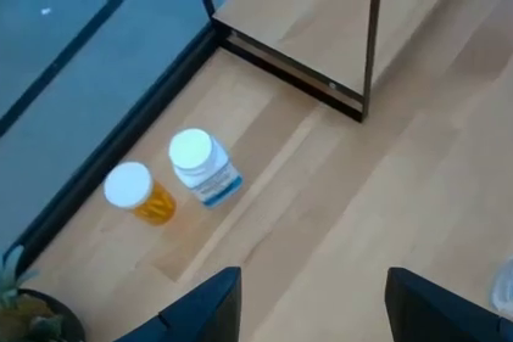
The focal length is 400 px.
After a left-right flip of the picture, where would the potted plant sit relative to the white cap near (129, 178): left or right? -> right
A vertical line starts at the photo's centre and slides sideways. To reach a side edge without ever crossing the white cap near (129, 178), which way should it slide, right or left? -> right
From the camera's angle, does the potted plant head right if it's pushed away from the white bottle near (205, 171)? -> no
Cropping in from just one edge, from which edge, bottom or top, would the white bottle near (205, 171) survive longer than the potted plant? -> bottom
